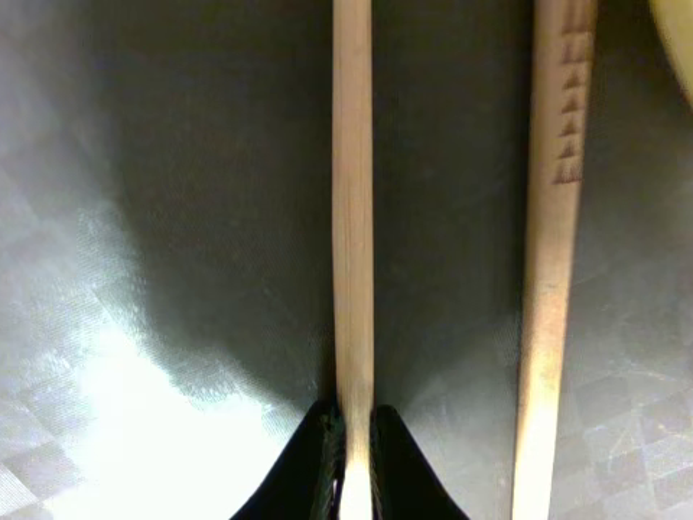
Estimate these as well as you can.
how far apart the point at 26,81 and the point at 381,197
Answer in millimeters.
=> 56 millimeters
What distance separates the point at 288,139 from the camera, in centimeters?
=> 7.5 centimeters
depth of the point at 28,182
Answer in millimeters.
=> 74 millimeters
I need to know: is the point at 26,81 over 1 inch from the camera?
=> yes
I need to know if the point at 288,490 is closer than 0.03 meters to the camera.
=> no
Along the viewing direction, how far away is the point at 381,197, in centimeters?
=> 8.0 centimeters
